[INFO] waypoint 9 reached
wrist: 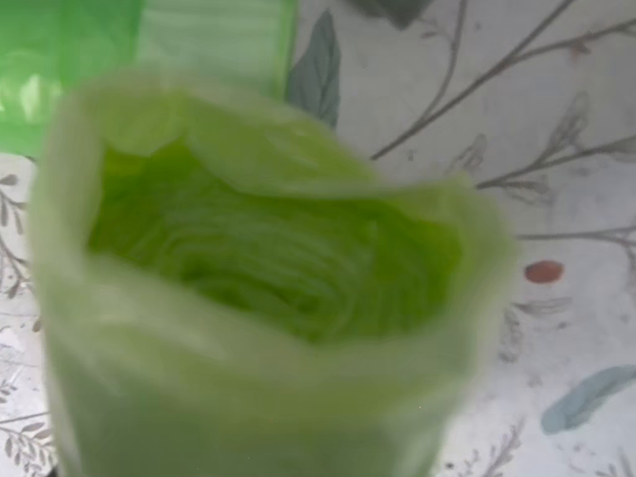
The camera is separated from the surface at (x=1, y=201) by 0.111m.
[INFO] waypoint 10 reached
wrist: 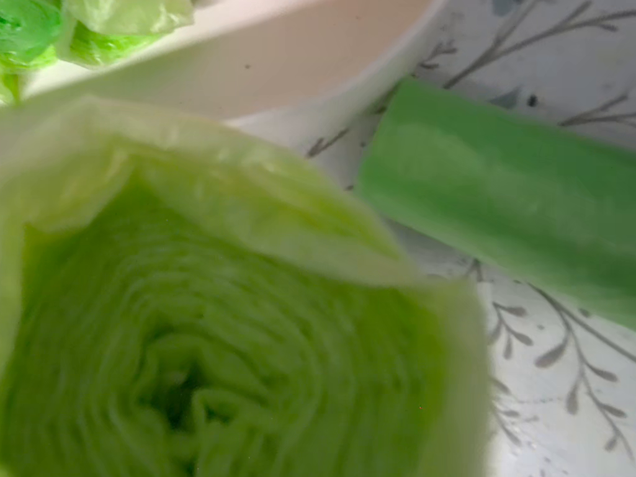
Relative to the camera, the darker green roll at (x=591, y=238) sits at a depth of 0.135m.
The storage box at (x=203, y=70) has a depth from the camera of 0.185m.
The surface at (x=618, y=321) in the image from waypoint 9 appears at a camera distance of 0.129m.
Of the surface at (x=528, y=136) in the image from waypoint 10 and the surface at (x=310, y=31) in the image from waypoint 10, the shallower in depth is the surface at (x=528, y=136) in the image from waypoint 10.
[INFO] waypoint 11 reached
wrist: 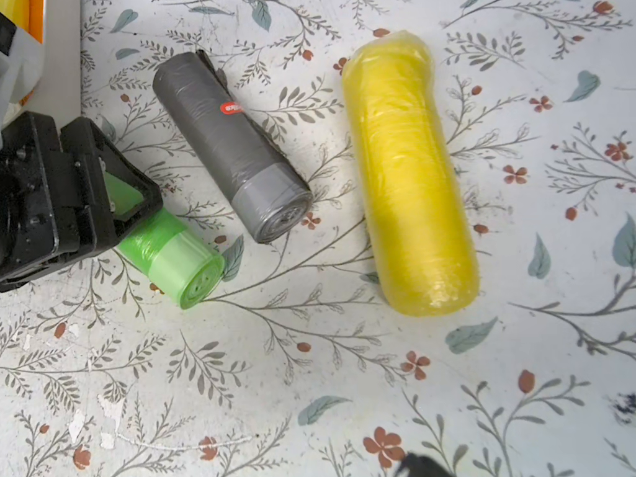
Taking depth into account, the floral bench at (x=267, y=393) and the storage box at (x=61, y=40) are 0.293m apart.
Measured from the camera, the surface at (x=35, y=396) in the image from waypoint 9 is 0.123m away.
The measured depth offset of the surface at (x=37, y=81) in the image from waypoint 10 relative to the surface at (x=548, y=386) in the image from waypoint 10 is 0.029m.
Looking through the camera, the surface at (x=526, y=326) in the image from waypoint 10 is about 0.171m away.
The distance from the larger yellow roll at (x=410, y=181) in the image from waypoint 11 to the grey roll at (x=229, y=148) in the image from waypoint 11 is 0.111m.
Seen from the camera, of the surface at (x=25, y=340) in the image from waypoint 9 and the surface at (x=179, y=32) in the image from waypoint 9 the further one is the surface at (x=25, y=340) in the image from waypoint 9.
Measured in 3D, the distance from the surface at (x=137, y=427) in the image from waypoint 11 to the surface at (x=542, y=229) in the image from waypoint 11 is 0.274m.
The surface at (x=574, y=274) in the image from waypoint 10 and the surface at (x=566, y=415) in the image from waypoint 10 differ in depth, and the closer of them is the surface at (x=574, y=274) in the image from waypoint 10.
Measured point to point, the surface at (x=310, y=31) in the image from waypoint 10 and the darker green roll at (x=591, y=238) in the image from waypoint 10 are 0.116m apart.
